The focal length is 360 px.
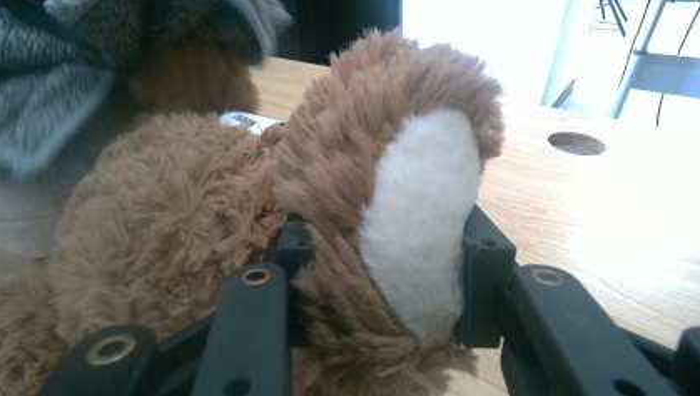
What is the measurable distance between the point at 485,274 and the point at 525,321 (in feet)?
0.041

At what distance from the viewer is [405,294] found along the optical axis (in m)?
0.076

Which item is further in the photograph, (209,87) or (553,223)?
(553,223)

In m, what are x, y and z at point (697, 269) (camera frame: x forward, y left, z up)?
(0.219, -0.210, -0.043)

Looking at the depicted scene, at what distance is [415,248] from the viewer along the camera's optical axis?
0.076 meters

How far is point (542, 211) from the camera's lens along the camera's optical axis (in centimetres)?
27.0

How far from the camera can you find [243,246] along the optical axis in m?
0.090

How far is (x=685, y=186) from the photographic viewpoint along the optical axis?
0.290 m

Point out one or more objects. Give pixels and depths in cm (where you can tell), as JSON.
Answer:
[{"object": "white sole", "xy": [421, 204], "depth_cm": 7.7}, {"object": "grey knit", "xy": [54, 82]}]

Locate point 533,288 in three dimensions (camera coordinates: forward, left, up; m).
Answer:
(0.067, -0.034, -0.017)

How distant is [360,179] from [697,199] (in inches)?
12.84

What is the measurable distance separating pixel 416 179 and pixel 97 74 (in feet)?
0.508

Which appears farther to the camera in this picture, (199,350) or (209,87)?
(209,87)

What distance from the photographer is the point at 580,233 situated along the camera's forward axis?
0.249m

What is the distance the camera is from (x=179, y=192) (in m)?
0.095

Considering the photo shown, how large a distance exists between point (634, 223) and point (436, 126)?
25.5cm

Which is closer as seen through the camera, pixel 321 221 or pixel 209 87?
pixel 321 221

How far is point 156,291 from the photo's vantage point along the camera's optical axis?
89 millimetres
